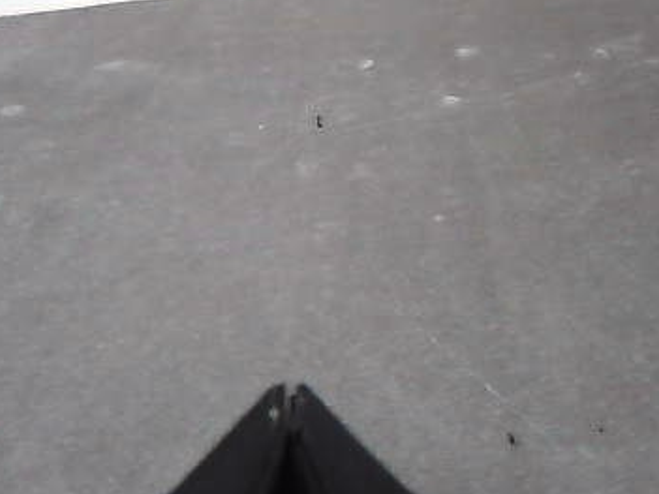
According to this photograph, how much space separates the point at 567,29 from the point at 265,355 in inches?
13.57

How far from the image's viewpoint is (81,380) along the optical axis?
0.324 m

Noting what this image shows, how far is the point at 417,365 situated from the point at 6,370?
161 mm

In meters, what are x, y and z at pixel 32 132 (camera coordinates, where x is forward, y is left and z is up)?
(0.525, 0.185, 0.072)

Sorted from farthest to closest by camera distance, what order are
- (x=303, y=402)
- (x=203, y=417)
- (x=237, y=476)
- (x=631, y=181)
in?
(x=631, y=181) → (x=203, y=417) → (x=303, y=402) → (x=237, y=476)

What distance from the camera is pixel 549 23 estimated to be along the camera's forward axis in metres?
0.571

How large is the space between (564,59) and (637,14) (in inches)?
3.24

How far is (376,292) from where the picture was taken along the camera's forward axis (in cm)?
34.8

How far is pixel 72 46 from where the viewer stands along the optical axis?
2.177ft

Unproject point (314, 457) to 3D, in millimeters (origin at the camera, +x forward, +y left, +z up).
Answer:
(106, 2, -26)

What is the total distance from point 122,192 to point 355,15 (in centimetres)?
27.1

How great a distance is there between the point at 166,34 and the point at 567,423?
1.581 ft

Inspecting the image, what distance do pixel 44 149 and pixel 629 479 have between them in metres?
0.379

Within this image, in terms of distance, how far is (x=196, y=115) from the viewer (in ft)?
1.697

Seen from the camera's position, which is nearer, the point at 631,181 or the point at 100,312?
the point at 100,312

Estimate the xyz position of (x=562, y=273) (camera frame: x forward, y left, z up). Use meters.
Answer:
(0.345, -0.092, -0.010)

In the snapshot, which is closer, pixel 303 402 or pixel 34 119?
pixel 303 402

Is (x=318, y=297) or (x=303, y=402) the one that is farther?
(x=318, y=297)

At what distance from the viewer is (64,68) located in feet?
2.046

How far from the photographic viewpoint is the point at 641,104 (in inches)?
18.01

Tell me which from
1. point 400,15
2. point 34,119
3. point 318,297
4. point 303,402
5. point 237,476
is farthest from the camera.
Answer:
point 400,15

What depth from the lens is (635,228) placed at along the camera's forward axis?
1.198 ft

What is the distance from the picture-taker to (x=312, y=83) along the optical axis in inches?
21.16
